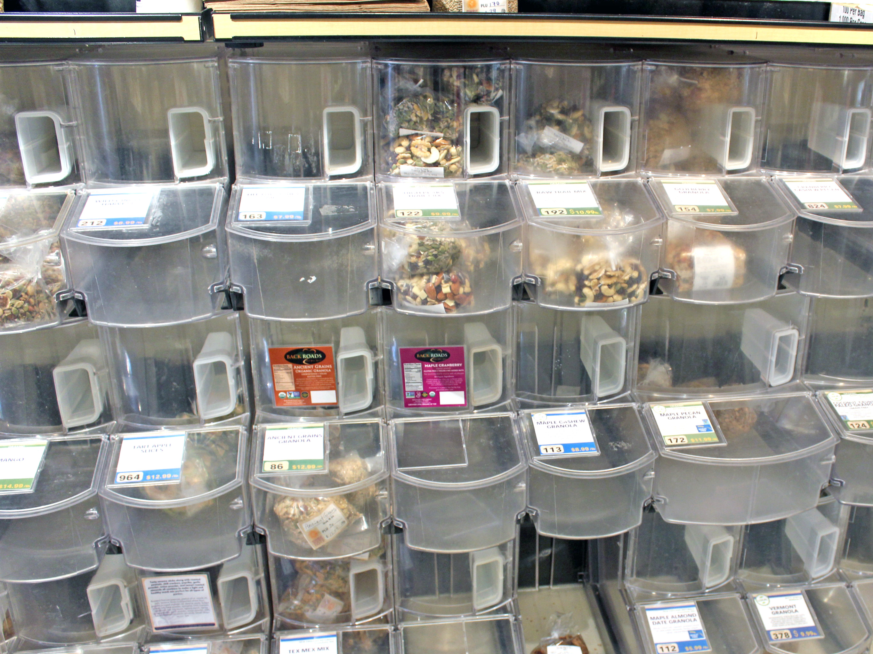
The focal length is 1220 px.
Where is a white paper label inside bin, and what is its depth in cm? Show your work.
Pixel: (697, 197)
Endpoints: (660, 185), (732, 208)
Apparent size = sqrt((732 - 660)^2 + (208 - 185)^2) = 76 px
Physical size: about 12.0 cm
Distance = focal length * physical size / apparent size = 1220 * 12.0 / 76 = 192.6 cm
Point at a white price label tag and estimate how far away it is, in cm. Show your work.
Pixel: (564, 199)
Endpoints: (530, 194), (599, 203)
Apparent size = sqrt((599 - 530)^2 + (203 - 194)^2) = 70 px
Physical size: about 10.7 cm
Distance = focal length * physical size / apparent size = 1220 * 10.7 / 70 = 186.5 cm
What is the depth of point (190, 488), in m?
1.874
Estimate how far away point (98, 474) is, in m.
1.869
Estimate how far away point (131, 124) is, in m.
1.841
